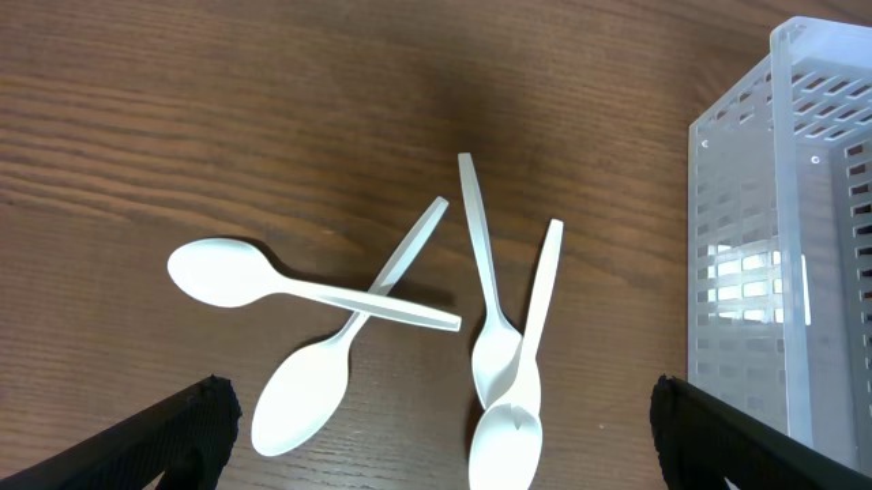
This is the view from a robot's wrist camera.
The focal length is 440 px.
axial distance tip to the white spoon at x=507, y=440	8.7 cm
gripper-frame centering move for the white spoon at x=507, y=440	right 3.5 cm and down 11.5 cm
